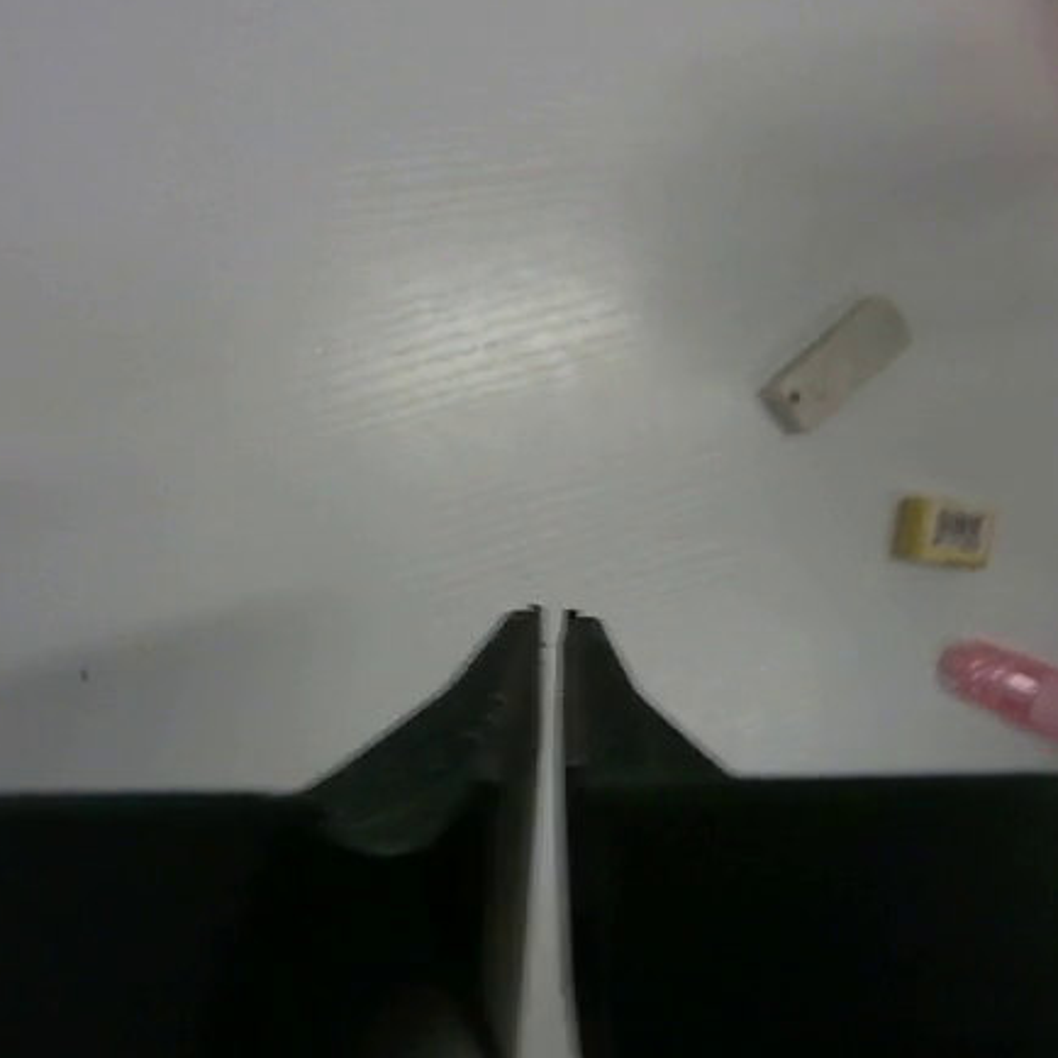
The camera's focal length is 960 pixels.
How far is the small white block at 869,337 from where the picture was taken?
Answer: 32.6 cm
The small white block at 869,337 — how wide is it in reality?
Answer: 2.1 cm
